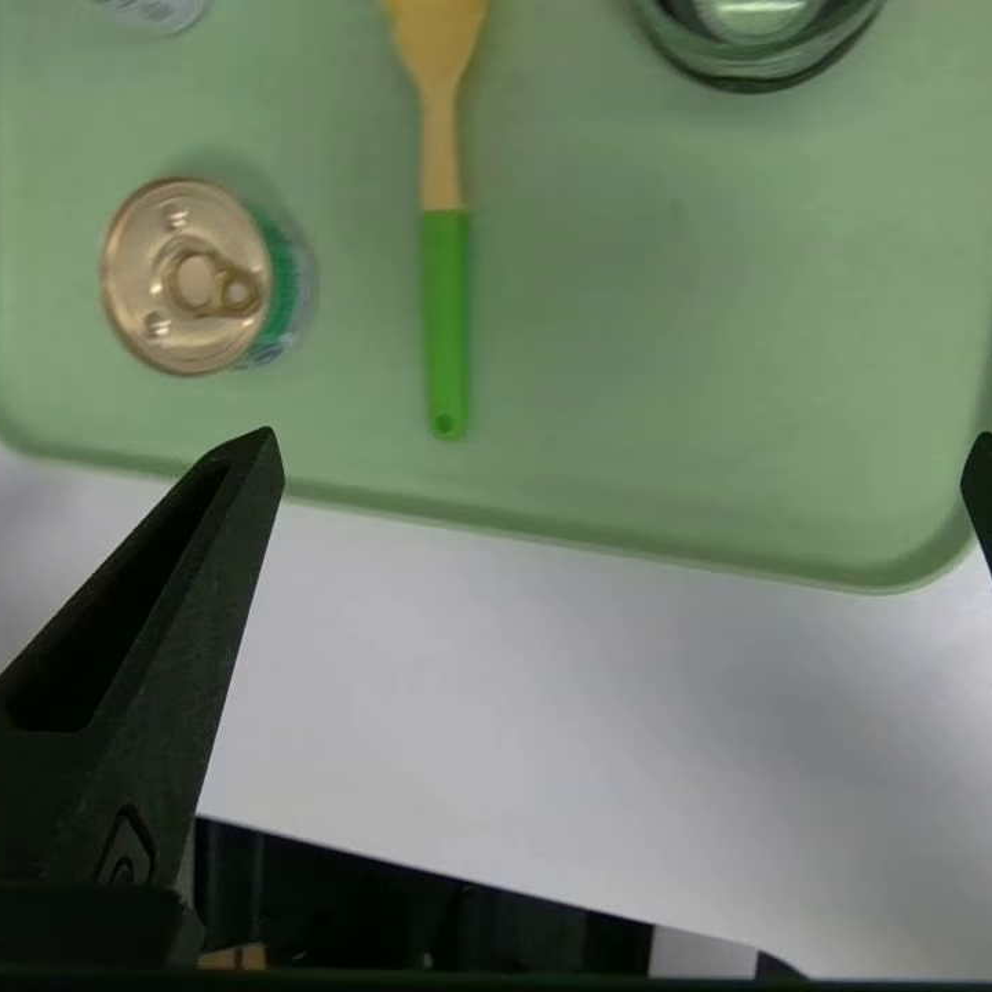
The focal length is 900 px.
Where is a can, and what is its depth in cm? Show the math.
Pixel: (207, 273)
Endpoints: (99, 276), (312, 276)
Apparent span = 312 - 99 = 213 px
Physical span ≈ 7.2 cm
Distance from the camera = focal length · physical span / apparent span = 900 · 7.2 / 213 = 30.4 cm
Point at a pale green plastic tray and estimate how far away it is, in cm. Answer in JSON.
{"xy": [751, 252], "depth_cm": 28.6}
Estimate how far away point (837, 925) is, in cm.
31.6
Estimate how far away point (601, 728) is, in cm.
32.6
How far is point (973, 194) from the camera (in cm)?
26.9
